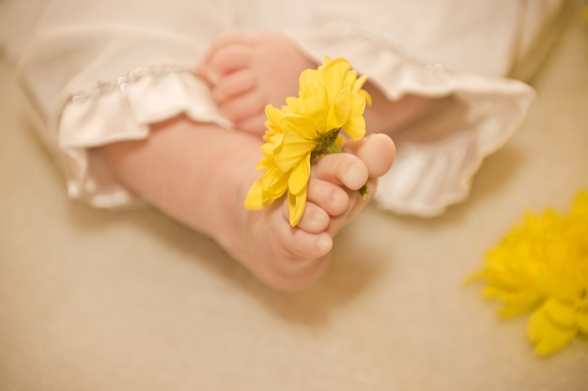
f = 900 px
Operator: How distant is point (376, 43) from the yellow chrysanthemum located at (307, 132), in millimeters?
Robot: Looks like 122 millimeters.
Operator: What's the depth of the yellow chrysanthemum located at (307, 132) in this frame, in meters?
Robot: Roughly 0.309 meters.
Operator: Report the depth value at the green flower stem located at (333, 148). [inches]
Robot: 12.8 inches from the camera.
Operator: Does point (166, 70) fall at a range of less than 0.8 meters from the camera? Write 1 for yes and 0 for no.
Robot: 1
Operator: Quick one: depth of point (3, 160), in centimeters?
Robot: Roughly 48.1 centimeters.
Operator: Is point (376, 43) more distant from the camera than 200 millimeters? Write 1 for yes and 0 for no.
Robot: 1
